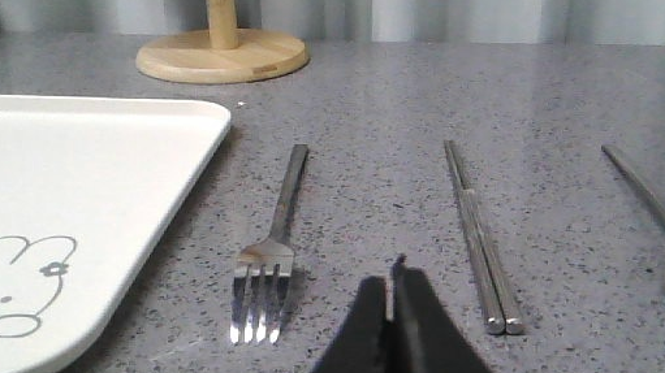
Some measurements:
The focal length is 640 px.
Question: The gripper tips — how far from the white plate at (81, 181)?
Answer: That's about 0.297 metres.

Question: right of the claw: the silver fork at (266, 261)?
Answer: No.

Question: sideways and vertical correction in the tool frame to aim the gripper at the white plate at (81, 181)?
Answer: In the gripper frame, pointing the fingers straight at the white plate at (81, 181) calls for a shift of 0.172 metres to the left and 0.074 metres down.

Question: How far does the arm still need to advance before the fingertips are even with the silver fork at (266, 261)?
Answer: Approximately 0.138 metres.

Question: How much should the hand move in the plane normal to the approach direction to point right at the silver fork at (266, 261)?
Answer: Shift 0.053 metres to the left and 0.070 metres down.

